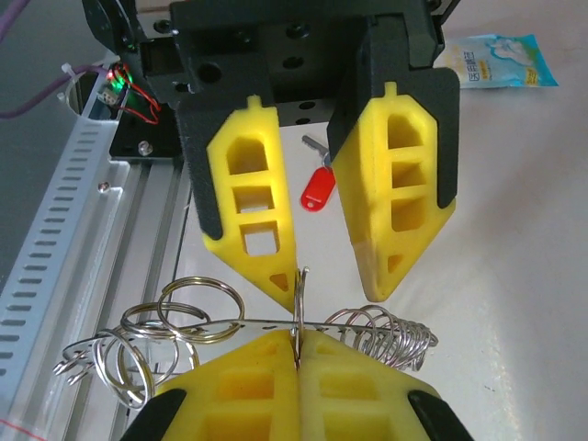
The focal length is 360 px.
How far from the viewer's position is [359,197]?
118 mm

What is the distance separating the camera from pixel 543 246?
0.963 feet

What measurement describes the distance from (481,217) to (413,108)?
245 mm

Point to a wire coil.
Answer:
(390, 333)

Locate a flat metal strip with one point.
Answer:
(254,322)

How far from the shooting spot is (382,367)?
72mm

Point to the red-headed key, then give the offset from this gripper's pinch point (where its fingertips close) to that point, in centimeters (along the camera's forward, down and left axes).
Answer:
(318, 188), offset (22.3, -6.1, -2.2)

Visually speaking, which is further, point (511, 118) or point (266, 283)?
point (511, 118)

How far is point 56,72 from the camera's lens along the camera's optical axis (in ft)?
1.307

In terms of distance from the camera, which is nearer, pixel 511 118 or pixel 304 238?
pixel 304 238

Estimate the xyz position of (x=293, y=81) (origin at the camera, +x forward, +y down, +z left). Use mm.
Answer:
(123, -47, 0)

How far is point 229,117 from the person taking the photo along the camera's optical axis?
0.309 ft

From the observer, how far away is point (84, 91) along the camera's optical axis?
387 mm

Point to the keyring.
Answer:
(299, 292)

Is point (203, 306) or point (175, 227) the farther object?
point (175, 227)

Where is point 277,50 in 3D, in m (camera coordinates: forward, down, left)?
(0.104, -0.049, 0.004)

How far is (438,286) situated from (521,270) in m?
0.069

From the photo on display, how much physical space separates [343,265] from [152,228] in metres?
0.161

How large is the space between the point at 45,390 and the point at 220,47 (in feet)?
0.861

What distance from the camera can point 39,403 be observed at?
23.8 centimetres

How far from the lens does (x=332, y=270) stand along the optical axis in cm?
28.4
